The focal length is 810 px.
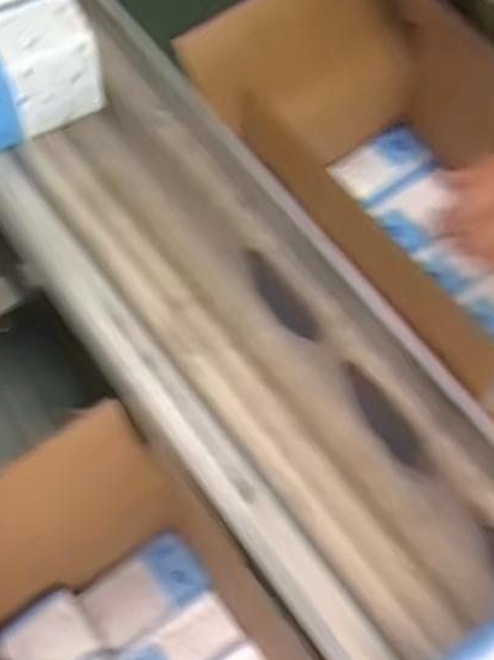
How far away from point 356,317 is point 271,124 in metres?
0.29

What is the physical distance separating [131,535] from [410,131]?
52.7 cm

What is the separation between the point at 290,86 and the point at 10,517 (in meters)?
0.50

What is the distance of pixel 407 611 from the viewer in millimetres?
546

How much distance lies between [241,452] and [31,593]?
0.24 metres

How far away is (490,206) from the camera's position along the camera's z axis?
1.650 feet

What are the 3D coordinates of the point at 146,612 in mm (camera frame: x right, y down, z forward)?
(-100, 279, 765)

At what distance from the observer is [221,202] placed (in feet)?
2.29

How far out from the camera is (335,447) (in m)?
0.61

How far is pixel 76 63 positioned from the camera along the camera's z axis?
2.221ft

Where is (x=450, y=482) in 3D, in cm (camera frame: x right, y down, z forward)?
(14.2, 11.0, 58.3)

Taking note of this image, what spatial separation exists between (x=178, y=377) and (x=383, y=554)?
20.1cm

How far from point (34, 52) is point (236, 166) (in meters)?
0.19

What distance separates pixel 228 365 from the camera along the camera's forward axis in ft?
2.07

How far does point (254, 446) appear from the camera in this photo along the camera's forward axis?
1.988 ft

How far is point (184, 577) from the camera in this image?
780 millimetres

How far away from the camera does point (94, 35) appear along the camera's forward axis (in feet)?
2.25

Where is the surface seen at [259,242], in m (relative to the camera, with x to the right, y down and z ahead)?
(0.008, -0.067, 0.659)
